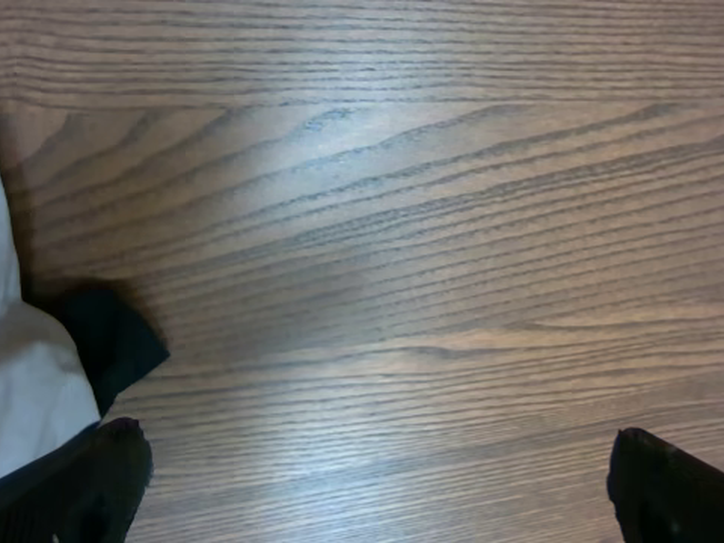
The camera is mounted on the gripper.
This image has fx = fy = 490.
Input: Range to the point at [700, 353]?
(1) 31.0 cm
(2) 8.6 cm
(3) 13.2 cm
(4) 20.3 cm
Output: (1)
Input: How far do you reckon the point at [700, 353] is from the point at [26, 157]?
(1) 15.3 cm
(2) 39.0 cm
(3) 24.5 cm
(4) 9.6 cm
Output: (2)
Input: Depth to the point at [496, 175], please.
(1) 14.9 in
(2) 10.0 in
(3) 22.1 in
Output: (2)
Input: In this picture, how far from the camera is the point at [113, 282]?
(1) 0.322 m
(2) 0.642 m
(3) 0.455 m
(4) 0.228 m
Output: (4)
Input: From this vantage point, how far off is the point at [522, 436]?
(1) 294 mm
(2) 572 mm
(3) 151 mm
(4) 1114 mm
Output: (1)
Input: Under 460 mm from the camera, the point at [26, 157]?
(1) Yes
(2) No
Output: (1)
